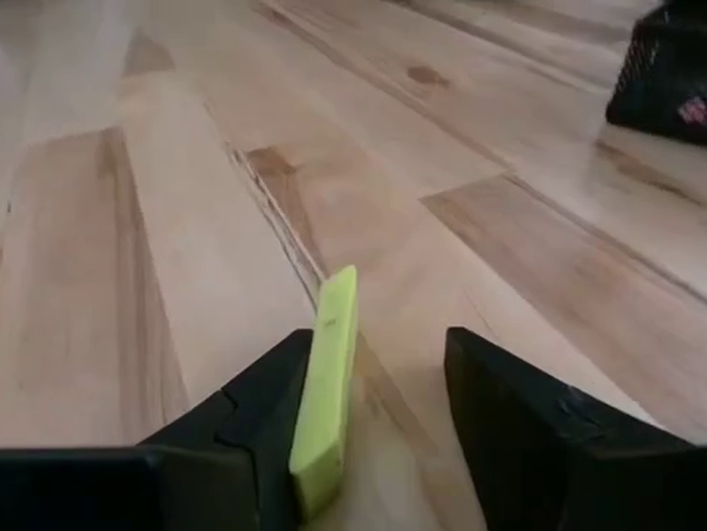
Point 352,494 sits 9.4 cm from the camera.
Seen from the camera, point 475,73 lies at a depth of 25.6 cm.
The distance separating point 391,291 and point 489,255 is roughly 3.4 cm.
Of point 217,334 and point 648,211, the one sitting further away is point 648,211.
From where the picture was taken, point 489,255 is about 14.5 cm away.
The Euclidean distance from point 352,494 to point 217,334 measures 5.6 cm.
The depth of point 273,260 is 14.8 cm.
Point 391,291 has a depth from the camera of 13.6 cm.
